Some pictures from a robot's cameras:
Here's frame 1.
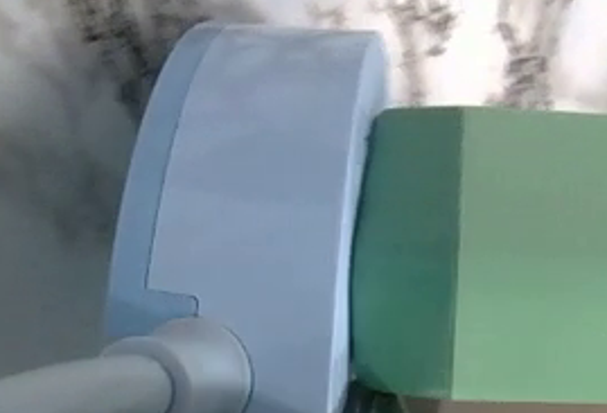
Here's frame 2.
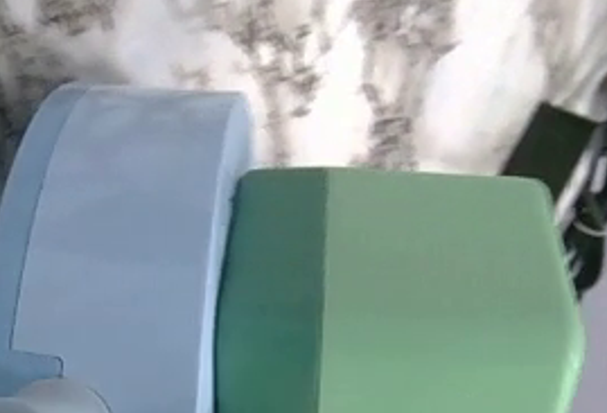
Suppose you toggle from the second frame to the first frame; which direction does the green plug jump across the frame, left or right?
Right.

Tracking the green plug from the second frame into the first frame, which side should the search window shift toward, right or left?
Right.

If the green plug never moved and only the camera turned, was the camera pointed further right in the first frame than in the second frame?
No.

